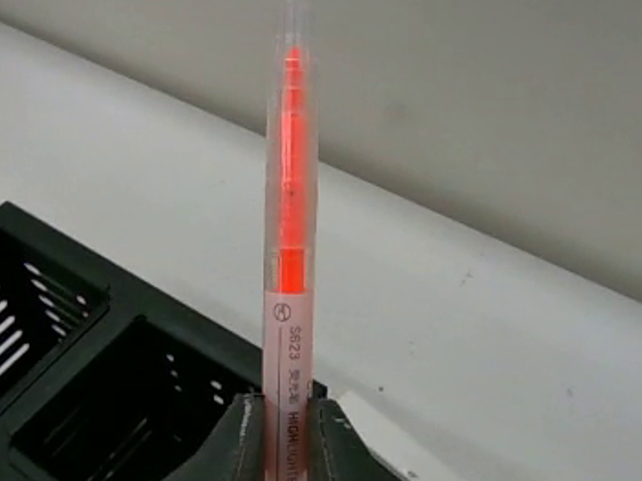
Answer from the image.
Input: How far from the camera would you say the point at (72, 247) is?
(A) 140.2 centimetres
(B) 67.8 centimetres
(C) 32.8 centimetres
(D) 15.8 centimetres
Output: (C) 32.8 centimetres
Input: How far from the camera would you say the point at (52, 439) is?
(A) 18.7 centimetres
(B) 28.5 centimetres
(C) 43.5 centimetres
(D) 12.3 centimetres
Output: (B) 28.5 centimetres
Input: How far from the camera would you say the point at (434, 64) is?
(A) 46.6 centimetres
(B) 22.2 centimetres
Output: (A) 46.6 centimetres
